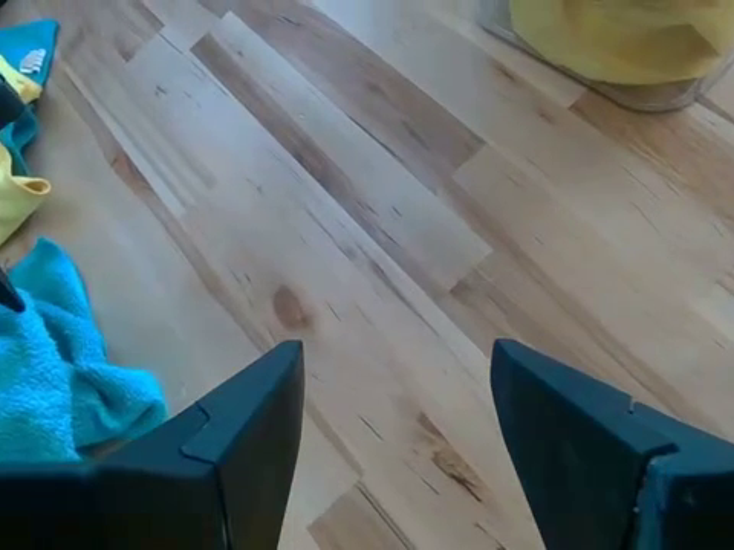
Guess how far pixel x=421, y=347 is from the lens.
27.3 centimetres.
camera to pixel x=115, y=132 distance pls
38.0 centimetres.
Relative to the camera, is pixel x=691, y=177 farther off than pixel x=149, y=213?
No.
